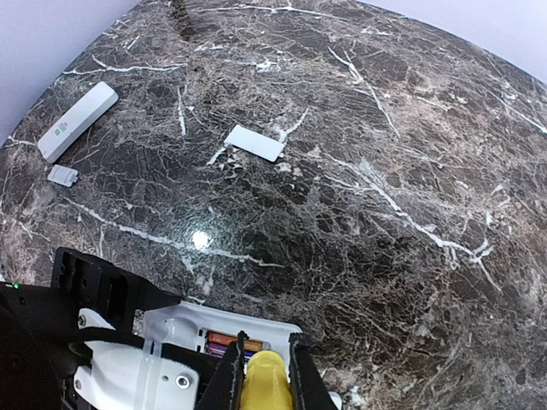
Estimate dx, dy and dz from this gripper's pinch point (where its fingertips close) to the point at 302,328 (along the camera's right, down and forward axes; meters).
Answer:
(0.030, 0.049, 0.133)

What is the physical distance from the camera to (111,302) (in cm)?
14.7

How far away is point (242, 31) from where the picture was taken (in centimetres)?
39.5

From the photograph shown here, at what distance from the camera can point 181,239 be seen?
0.270m

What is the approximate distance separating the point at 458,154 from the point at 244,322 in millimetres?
281

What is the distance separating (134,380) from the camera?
0.109m

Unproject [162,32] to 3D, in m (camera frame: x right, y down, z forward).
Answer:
(-0.178, -0.299, 0.425)

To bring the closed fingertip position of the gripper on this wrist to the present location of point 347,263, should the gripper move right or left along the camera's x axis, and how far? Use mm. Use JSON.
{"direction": "right", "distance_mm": 71}

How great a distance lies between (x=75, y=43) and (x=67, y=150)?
0.947ft

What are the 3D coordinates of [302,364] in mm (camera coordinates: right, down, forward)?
(11, 46, 76)

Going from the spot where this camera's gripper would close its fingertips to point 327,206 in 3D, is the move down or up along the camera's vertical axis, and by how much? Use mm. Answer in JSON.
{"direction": "up", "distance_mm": 51}

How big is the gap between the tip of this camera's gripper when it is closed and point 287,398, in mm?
33

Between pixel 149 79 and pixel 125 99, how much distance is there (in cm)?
4.6

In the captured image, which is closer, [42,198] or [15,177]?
[42,198]

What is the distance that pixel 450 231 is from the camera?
0.799ft

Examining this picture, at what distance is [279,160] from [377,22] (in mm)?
308

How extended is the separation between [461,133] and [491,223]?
112mm

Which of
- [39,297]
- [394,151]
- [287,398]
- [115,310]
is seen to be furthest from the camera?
[394,151]

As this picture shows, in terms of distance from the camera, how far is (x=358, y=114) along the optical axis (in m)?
0.307

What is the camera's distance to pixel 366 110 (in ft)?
1.011

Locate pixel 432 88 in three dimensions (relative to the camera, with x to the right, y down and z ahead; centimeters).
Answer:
(21.6, -15.1, 31.5)

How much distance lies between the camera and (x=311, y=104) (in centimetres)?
31.9

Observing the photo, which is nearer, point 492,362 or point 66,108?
point 492,362

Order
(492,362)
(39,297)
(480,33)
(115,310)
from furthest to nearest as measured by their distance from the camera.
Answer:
1. (480,33)
2. (492,362)
3. (115,310)
4. (39,297)

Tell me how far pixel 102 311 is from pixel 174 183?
179mm

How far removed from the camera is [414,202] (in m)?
0.260

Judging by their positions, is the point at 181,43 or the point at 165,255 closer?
the point at 165,255
